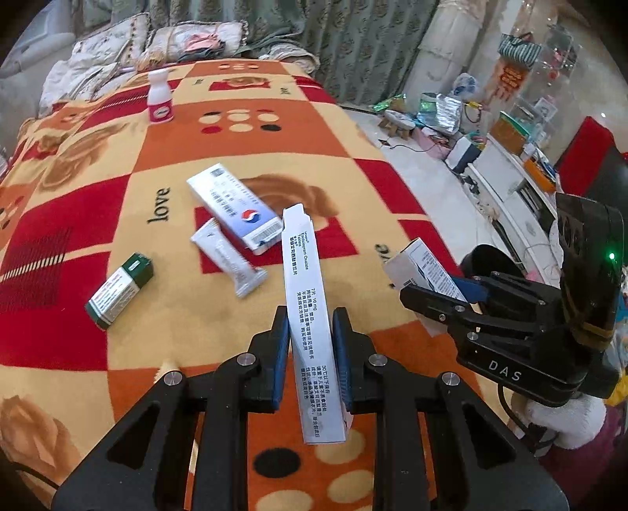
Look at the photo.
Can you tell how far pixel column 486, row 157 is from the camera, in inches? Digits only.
51.2

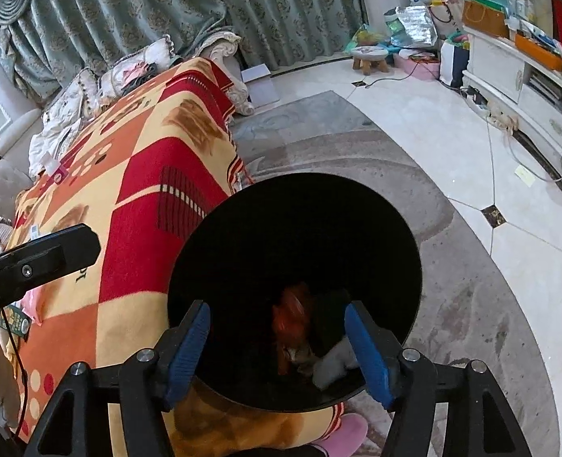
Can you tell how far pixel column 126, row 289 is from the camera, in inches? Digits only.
7.4

